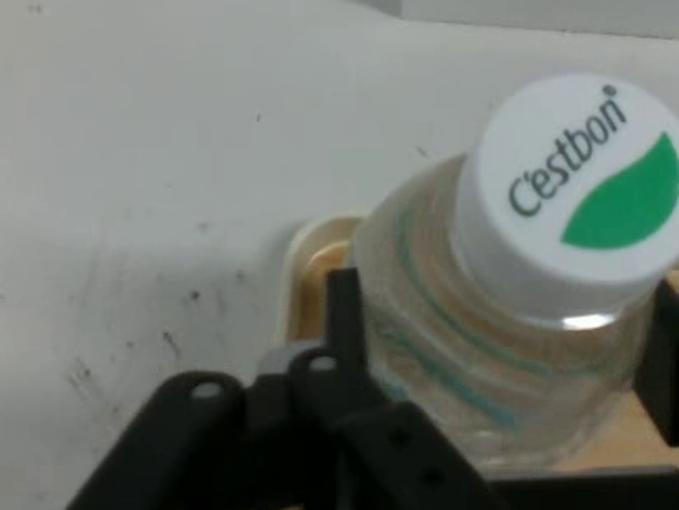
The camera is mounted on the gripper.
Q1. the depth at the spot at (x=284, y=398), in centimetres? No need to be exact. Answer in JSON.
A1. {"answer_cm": 15}

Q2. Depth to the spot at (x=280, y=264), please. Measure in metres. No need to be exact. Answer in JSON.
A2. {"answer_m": 0.33}

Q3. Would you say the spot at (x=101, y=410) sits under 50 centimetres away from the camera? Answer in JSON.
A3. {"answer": true}

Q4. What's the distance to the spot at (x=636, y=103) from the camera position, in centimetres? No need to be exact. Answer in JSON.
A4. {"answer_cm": 15}

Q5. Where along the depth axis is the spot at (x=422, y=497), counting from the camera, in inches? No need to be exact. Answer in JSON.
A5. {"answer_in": 4}

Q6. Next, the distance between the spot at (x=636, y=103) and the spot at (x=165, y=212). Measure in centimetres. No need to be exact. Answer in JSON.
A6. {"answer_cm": 22}

